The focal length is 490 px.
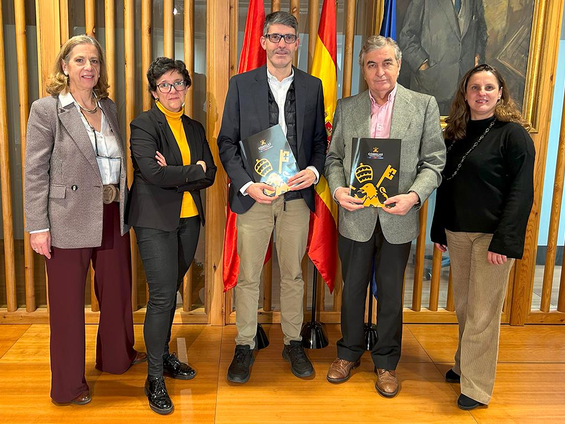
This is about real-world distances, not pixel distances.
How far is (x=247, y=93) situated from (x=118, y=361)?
1674 millimetres

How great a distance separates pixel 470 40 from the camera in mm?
3425

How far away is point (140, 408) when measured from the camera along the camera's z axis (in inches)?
98.1

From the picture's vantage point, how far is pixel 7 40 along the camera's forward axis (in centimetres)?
359

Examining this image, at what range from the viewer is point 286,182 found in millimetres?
2626

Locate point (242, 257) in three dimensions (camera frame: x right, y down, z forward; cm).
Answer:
(-23, 26, 280)

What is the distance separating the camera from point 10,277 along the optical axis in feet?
11.3

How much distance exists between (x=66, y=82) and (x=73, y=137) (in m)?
0.27

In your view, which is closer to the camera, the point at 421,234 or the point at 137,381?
the point at 137,381

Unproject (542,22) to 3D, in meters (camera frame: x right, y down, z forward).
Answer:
(1.76, -1.28, 3.38)

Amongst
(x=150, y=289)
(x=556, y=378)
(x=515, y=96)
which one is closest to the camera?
(x=150, y=289)

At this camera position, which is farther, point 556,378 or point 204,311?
point 204,311

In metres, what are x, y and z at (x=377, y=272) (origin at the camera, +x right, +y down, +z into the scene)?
(0.51, 0.33, 2.68)

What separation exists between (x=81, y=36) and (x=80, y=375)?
66.0 inches

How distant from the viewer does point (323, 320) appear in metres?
3.67

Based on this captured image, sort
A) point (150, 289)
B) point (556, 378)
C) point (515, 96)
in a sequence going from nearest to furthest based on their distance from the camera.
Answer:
1. point (150, 289)
2. point (556, 378)
3. point (515, 96)

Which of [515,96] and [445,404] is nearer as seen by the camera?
[445,404]

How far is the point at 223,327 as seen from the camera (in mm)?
3536

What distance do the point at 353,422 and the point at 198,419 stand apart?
0.77 m

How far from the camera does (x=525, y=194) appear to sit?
2.36 metres

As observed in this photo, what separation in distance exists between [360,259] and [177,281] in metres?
0.98

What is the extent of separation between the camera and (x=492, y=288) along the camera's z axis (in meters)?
2.47

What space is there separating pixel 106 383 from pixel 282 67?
1.97 meters
